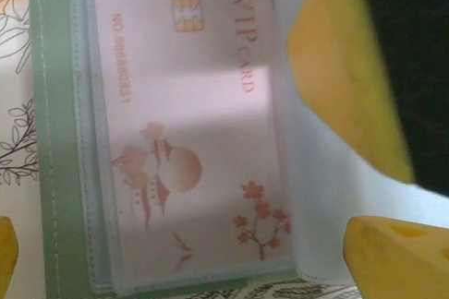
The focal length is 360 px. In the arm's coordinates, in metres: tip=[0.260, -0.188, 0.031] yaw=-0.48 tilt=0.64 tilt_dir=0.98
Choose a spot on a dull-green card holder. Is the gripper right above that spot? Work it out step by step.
Dull-green card holder: pixel (71, 296)
Spot straight below the gripper: (191, 226)
Error right in the picture ≈ -0.034 m
Error up in the picture ≈ -0.019 m
Picture right, in the arm's axes = (cos(yaw), sin(yaw)) = (cos(-0.48), sin(-0.48)) = (0.887, -0.462)
Picture up, in the arm's axes = (-sin(yaw), cos(yaw)) = (0.462, 0.887)
Move = error right × picture right + error up × picture up = -0.034 × (0.887, -0.462) + (-0.019) × (0.462, 0.887) = (-0.039, -0.001) m
New position = tip + move = (0.260, -0.188) + (-0.039, -0.001) = (0.221, -0.189) m
Length of the move = √((-0.039)² + (-0.001)²) = 0.039 m
Lined up (within 0.02 m)? 0.039 ≥ 0.02, so no
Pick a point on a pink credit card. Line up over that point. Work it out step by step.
Pink credit card: pixel (197, 182)
Spot straight below the gripper: (191, 226)
Error right in the picture ≈ 0.002 m
Error up in the picture ≈ 0.012 m
Picture right, in the arm's axes = (cos(yaw), sin(yaw)) = (cos(-0.48), sin(-0.48)) = (0.887, -0.462)
Picture up, in the arm's axes = (-sin(yaw), cos(yaw)) = (0.462, 0.887)
Move = error right × picture right + error up × picture up = 0.002 × (0.887, -0.462) + 0.012 × (0.462, 0.887) = (0.007, 0.010) m
New position = tip + move = (0.260, -0.188) + (0.007, 0.010) = (0.267, -0.178) m
Length of the move = √(0.007² + 0.010²) = 0.012 m
Already lined up (within 0.02 m)? 0.012 < 0.02, so yes
